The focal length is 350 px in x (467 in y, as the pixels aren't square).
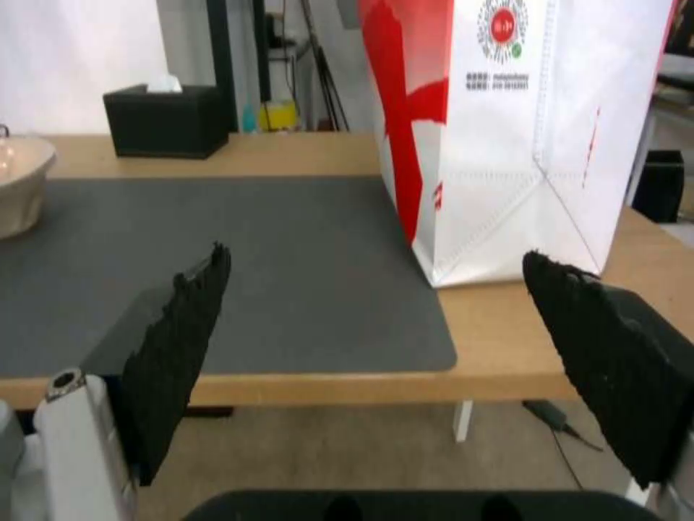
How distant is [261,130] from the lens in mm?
1108

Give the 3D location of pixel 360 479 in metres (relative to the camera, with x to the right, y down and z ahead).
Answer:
(0.039, 0.530, 1.129)

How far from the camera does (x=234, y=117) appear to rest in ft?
3.324

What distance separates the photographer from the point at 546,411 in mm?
1288

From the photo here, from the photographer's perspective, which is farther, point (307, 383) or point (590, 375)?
point (307, 383)

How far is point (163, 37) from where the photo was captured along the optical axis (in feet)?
2.676

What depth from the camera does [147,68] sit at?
0.829m

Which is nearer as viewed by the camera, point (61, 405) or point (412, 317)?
point (61, 405)

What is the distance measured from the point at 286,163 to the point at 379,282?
37.7cm

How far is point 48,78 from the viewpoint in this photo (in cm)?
83.5

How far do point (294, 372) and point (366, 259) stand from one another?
0.537 ft

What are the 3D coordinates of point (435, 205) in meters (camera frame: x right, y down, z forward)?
(0.089, -0.042, 0.358)

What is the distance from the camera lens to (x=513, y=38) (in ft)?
1.021

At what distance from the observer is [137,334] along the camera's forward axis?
0.255ft

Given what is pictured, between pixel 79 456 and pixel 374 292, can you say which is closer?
pixel 79 456

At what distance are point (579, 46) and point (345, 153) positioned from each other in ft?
1.605

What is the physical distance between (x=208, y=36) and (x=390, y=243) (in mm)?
855

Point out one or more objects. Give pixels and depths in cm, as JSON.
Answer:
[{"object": "bag", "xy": [520, 137], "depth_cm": 33.7}]
